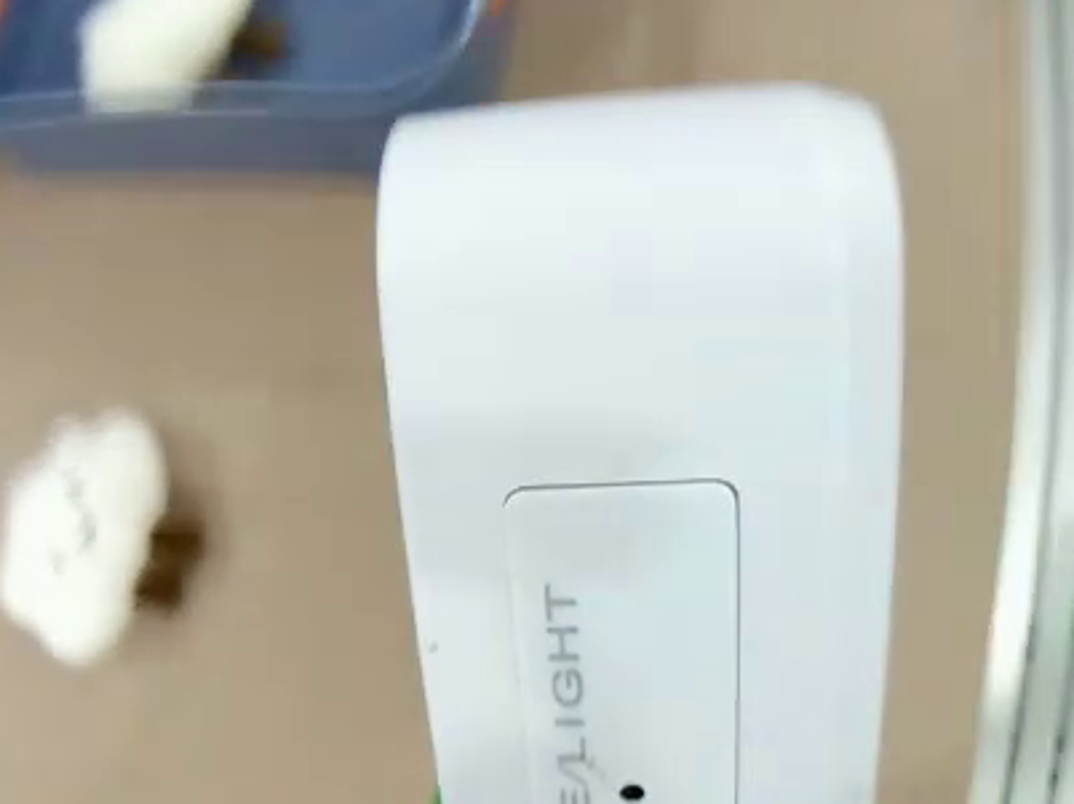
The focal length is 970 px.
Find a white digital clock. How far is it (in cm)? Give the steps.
Pixel: (639, 516)
Edges: (416, 616), (891, 590)
Apparent size = sqrt((891 - 416)^2 + (616 - 590)^2) = 476 px
Actual size: about 4.6 cm
Depth = focal length * actual size / apparent size = 970 * 4.6 / 476 = 9.4 cm
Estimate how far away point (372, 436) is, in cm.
40.1
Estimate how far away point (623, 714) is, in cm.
9.4
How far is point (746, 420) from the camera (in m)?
0.09
